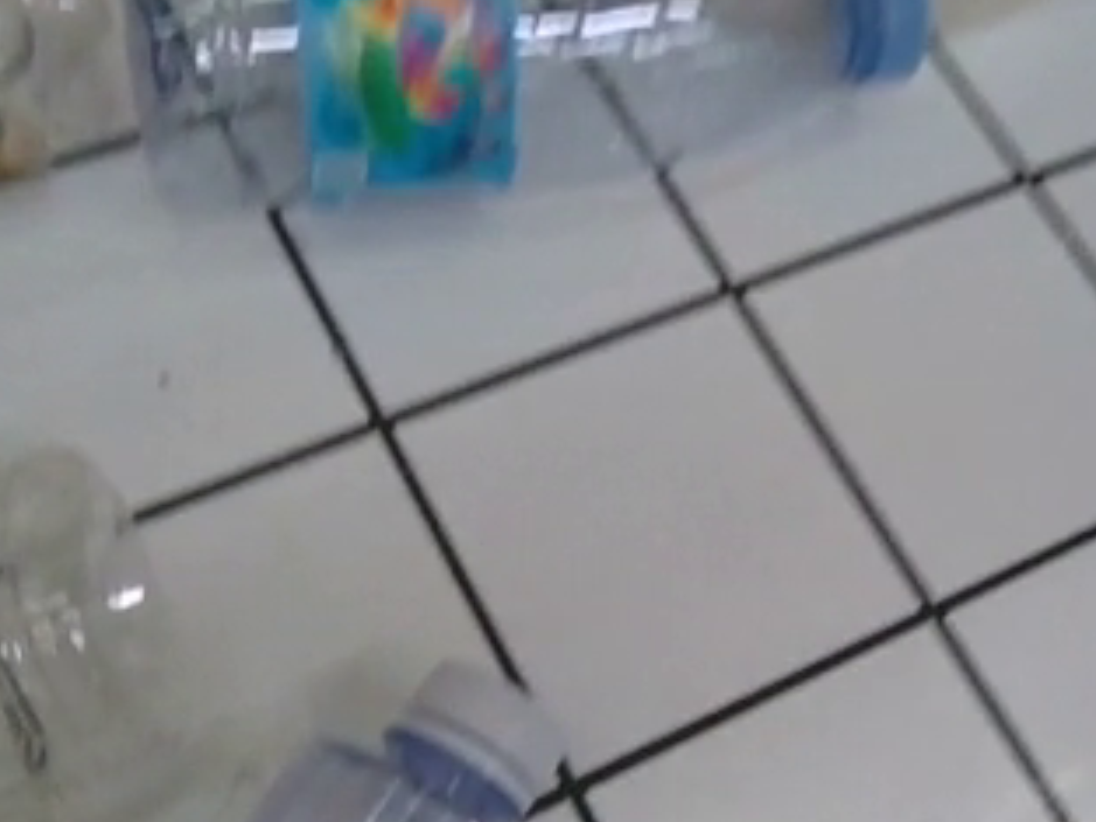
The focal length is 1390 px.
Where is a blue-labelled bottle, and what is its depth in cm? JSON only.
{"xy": [341, 43], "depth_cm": 29.4}
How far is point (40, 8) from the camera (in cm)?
30.1
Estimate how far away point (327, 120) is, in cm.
30.2
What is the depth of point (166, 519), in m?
0.32
